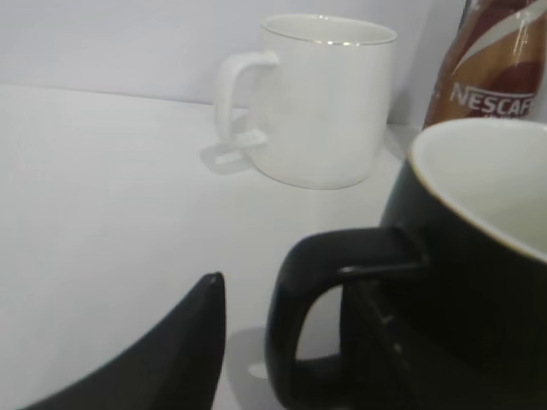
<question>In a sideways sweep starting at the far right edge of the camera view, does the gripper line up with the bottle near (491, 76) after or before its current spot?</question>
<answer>before</answer>
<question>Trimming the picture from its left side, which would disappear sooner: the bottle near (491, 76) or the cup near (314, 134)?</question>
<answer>the cup</answer>
